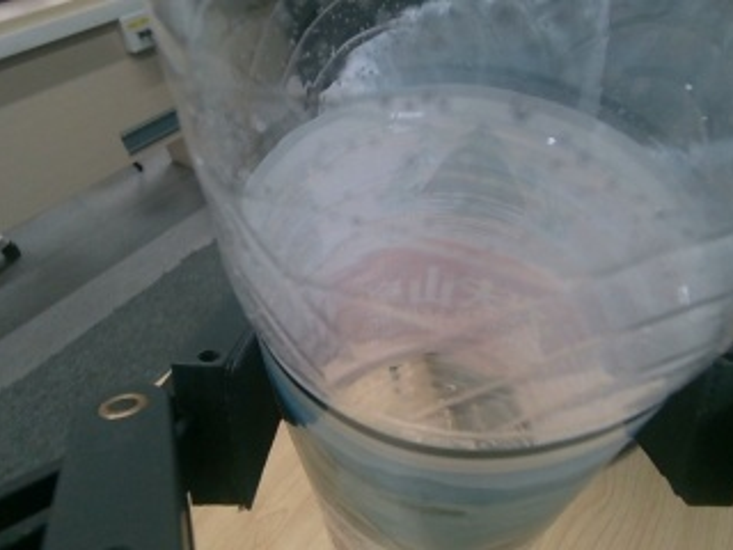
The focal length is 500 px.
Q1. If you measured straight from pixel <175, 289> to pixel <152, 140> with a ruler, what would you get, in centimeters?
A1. They're about 43.4 centimeters apart.

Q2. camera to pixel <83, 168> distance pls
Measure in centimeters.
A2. Estimated at 135.4 centimeters.

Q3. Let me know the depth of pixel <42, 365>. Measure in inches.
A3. Looks like 52.8 inches.

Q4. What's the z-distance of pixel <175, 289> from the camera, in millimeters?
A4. The depth is 1485 millimeters.

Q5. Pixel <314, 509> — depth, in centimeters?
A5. Pixel <314, 509> sits about 36.4 centimeters away.

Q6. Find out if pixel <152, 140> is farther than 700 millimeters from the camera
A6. yes

